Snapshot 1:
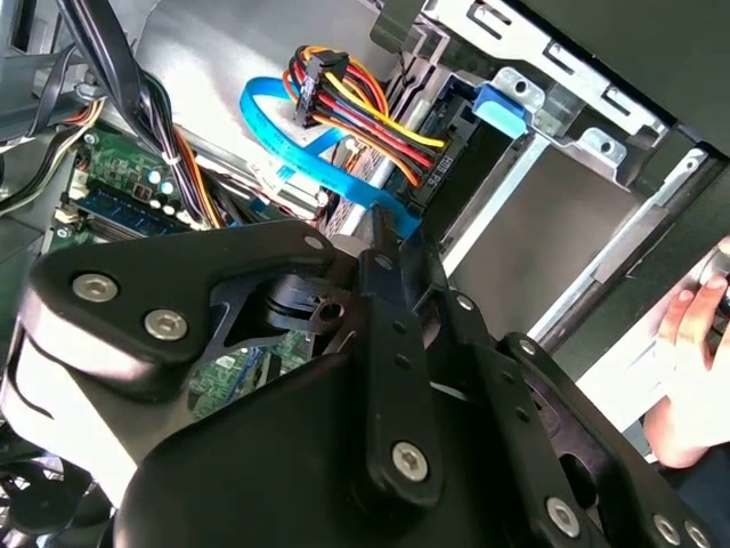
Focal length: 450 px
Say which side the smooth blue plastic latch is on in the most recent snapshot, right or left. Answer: right
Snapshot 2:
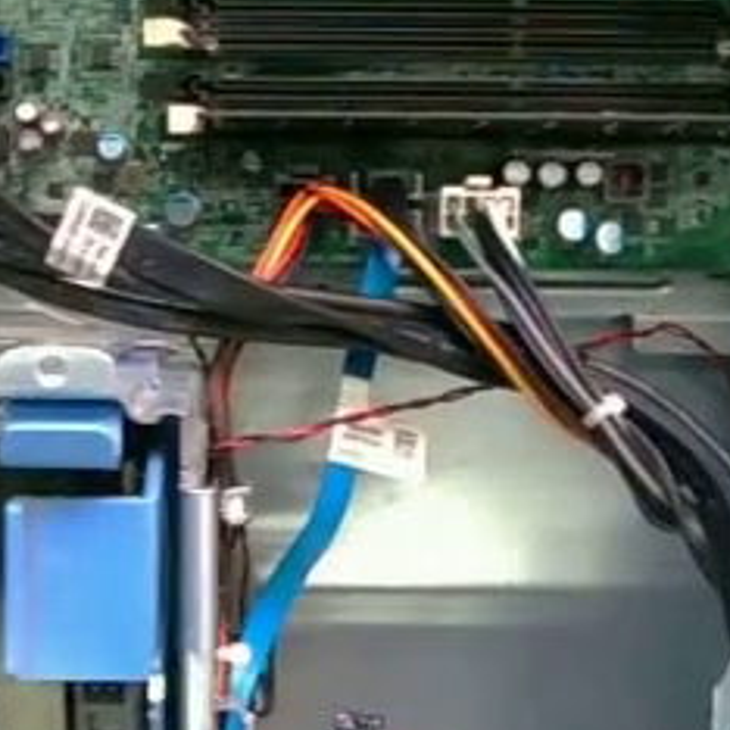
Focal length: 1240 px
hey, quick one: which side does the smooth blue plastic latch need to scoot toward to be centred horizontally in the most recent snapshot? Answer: right
